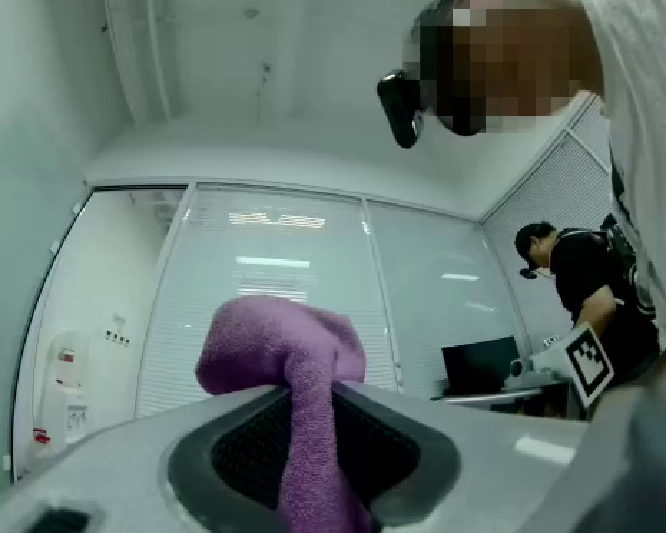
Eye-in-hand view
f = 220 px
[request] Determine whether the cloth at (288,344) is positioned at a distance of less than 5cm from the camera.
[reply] No
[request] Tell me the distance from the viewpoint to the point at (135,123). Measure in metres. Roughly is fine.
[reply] 1.49m
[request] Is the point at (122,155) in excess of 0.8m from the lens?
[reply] Yes
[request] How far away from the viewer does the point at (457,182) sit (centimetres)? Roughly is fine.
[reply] 225cm
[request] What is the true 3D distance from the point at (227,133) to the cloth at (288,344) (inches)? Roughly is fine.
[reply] 89in
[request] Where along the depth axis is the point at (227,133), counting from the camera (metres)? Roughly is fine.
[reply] 1.71m
